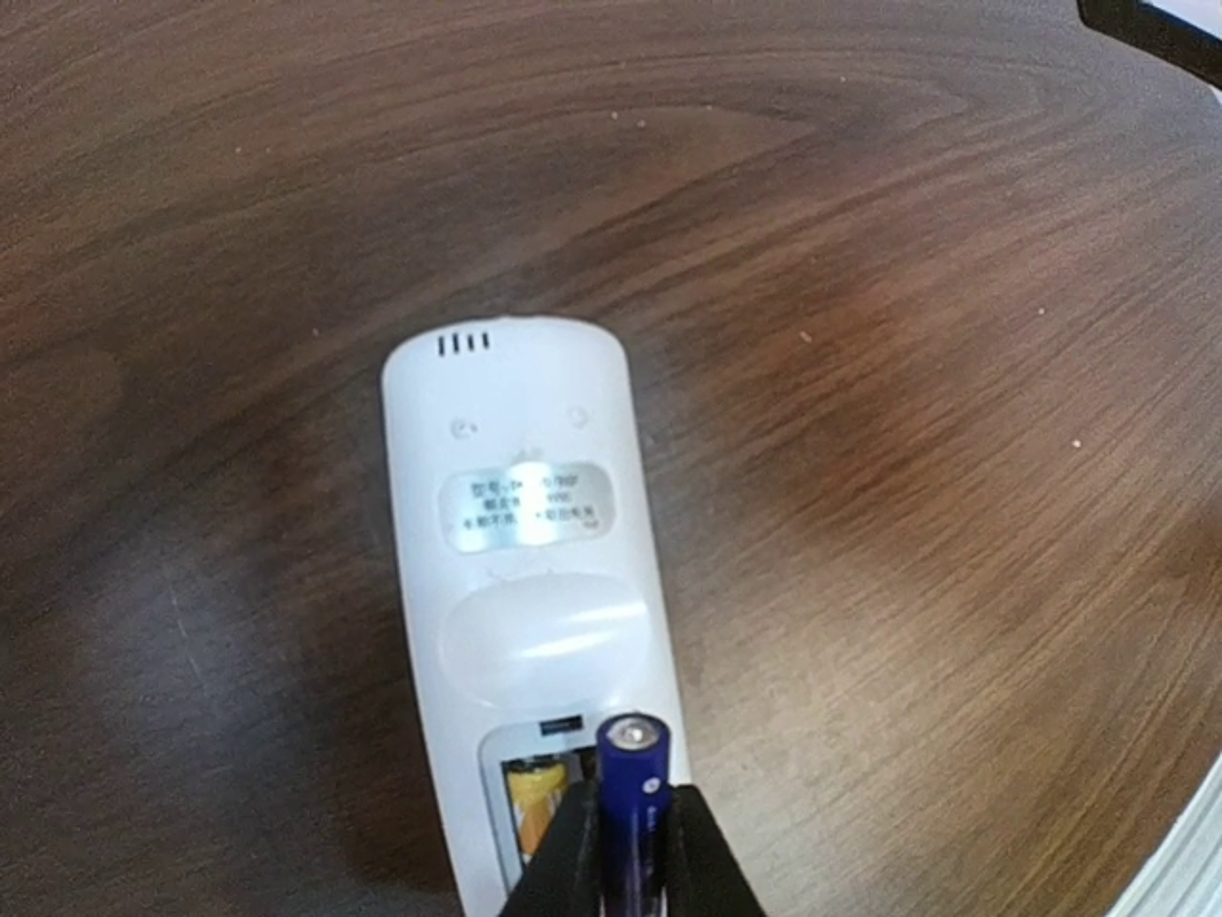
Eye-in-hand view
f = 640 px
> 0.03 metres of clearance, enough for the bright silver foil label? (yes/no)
yes
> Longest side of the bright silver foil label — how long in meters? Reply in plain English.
close to 0.027 metres
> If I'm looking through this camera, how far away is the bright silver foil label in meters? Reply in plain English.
Roughly 0.099 metres.
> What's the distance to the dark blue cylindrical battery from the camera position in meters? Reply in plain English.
0.079 metres, roughly.
